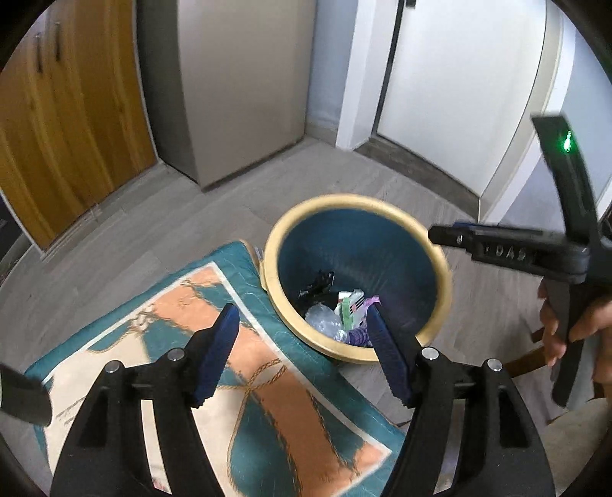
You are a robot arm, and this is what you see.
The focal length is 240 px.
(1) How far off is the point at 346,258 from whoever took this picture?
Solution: Somewhere near 18.1 inches.
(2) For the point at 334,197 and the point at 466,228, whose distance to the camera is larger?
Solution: The point at 334,197 is further away.
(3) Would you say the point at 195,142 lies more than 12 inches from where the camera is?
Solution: Yes
